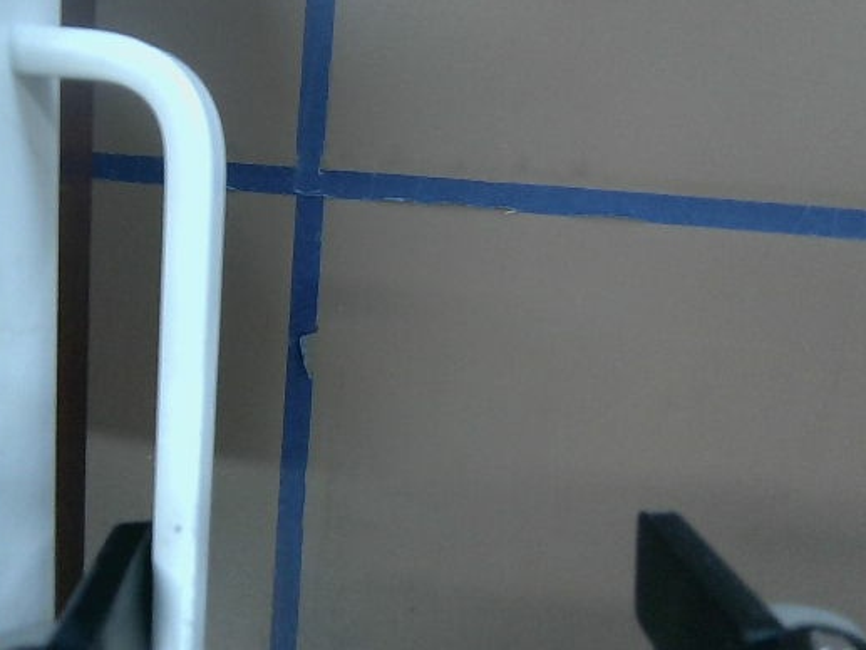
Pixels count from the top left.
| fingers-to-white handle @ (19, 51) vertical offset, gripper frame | 94 mm up |
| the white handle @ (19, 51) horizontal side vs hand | Left |
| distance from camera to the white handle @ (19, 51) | 128 mm |
